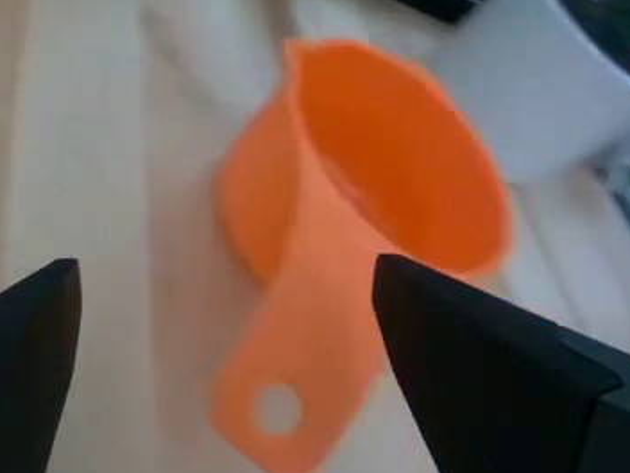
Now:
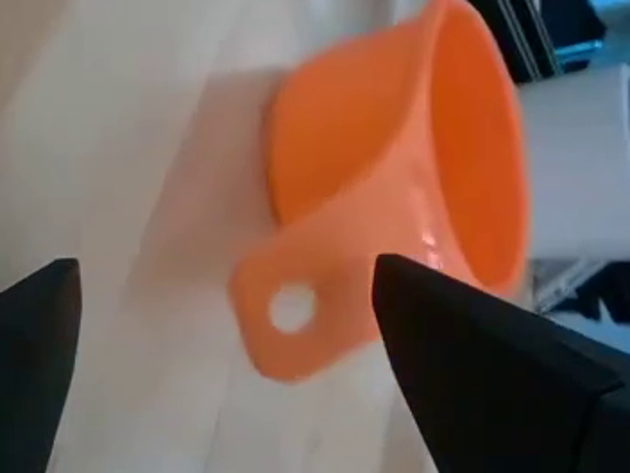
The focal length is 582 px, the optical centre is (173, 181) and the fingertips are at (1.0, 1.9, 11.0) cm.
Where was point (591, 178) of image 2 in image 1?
[565, 77]
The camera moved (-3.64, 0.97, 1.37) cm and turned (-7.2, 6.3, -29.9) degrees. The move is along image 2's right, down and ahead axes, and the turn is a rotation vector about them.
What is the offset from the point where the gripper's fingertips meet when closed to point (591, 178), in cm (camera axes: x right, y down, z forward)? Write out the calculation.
Match in image 1: (565, 77)
Lens distortion: small
Corrected for the turn = (565, 77) rotated by (7.2, -6.3, 29.9) degrees = (500, 197)
Shift in x = 500 - 591 = -91 px
Pixels from centre = 500 - 173 = 327 px
Depth = (focal length × move right - pixels from centre × move ahead) / shift = (582 × (-3.64) - 327 × 1.37) / (-91) = (-2118.48 - 447.99) / (-91) = -2566.47 / (-91) = 28.2 cm
Right of the camera ≈ 20.6 cm
Down from the camera ≈ -0.1 cm
Offset = (right, down, depth) - fingertips = (20.6, -0.1, 28.2) - (1.0, 1.9, 11.0) = (19.6, -2.0, 17.2) cm
Would closing now pinch that exact spot? no
